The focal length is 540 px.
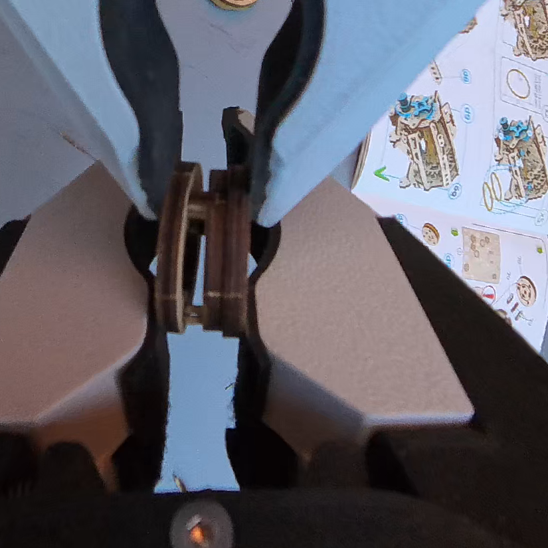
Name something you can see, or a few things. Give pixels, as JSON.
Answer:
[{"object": "assembly", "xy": [198, 256]}]

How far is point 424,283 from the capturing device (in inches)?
3.46

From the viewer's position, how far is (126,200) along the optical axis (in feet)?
0.316

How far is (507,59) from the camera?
0.292m

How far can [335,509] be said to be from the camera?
5.9 cm

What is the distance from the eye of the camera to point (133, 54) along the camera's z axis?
2.17 inches
